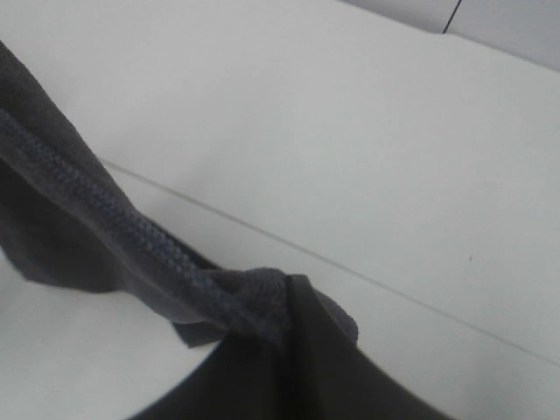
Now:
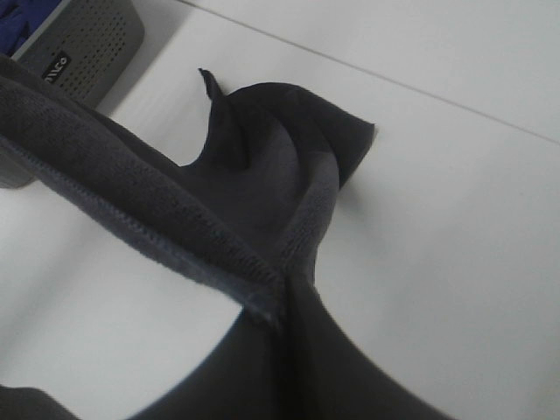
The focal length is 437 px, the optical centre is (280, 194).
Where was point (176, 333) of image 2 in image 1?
out of view
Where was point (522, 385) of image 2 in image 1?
out of view
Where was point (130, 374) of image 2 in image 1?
out of view
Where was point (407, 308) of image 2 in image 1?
out of view
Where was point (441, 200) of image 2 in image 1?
hidden
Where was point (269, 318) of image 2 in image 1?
on the gripper
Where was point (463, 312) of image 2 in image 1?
out of view
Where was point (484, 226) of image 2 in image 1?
hidden
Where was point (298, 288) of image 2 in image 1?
on the gripper
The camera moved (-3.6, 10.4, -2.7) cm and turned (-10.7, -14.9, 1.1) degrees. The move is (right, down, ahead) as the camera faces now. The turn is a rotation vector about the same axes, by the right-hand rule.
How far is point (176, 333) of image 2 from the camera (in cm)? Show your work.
In image 1: out of view, so can't triangulate
Depth ~ 51.6 cm
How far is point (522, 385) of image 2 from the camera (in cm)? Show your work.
In image 1: out of view, so can't triangulate
Depth ~ 47.2 cm
